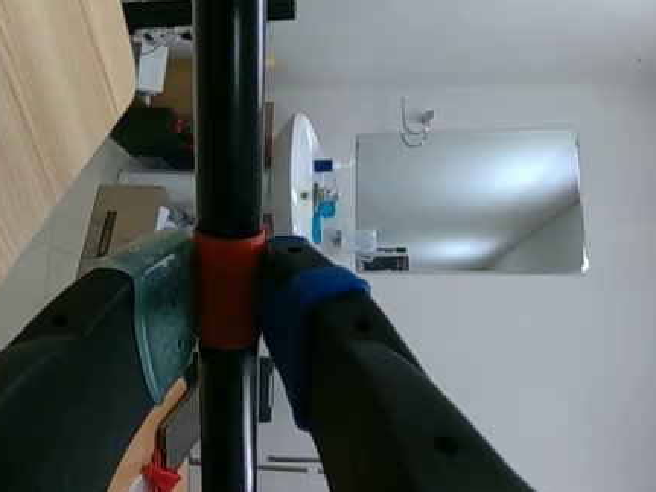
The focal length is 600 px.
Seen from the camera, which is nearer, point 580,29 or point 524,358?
point 580,29

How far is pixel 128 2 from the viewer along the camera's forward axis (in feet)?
5.75

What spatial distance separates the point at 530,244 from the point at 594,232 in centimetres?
24.2

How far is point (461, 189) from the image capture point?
2502 millimetres

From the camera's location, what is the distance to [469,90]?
2.54m

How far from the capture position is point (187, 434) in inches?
29.86

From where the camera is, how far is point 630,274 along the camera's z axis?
2.37 m

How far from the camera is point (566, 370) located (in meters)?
2.33

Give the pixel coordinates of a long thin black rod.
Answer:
[229, 60]

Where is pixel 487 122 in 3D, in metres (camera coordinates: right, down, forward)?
(0.658, -0.512, 2.513)

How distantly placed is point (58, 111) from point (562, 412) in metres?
2.26

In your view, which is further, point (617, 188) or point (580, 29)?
point (617, 188)

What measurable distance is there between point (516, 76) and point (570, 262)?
78.0 centimetres

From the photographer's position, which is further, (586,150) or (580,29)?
(586,150)

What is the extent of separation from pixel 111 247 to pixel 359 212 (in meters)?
1.04

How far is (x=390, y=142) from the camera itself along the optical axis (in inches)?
100.18

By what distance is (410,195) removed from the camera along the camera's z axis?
251.6 cm

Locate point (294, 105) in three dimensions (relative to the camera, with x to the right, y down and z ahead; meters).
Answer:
(-0.150, -0.616, 2.612)
